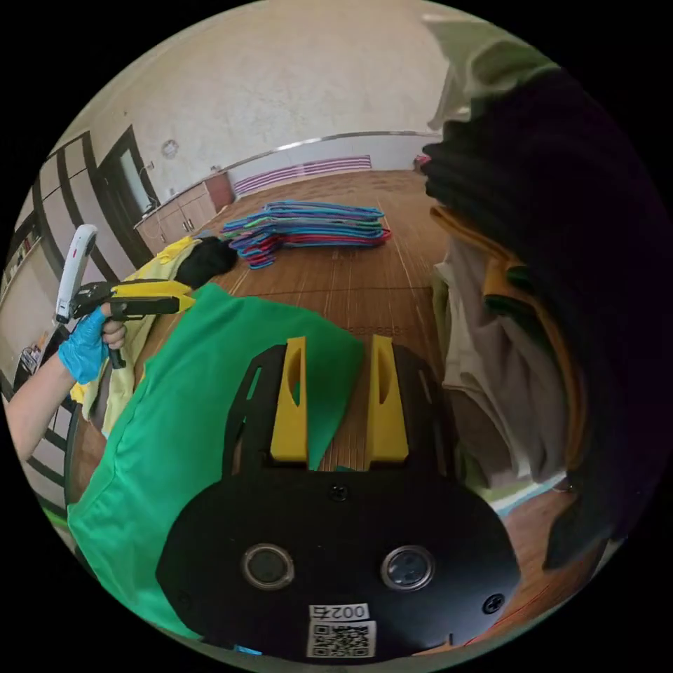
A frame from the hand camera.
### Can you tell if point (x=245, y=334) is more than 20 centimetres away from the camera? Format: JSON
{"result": true}

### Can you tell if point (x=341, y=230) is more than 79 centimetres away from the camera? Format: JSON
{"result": false}

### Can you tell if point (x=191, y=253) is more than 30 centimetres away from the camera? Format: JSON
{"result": true}

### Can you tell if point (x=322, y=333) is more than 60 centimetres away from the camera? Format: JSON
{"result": false}

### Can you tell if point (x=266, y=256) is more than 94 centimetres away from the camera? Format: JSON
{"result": false}

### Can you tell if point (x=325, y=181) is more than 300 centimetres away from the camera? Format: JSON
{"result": false}

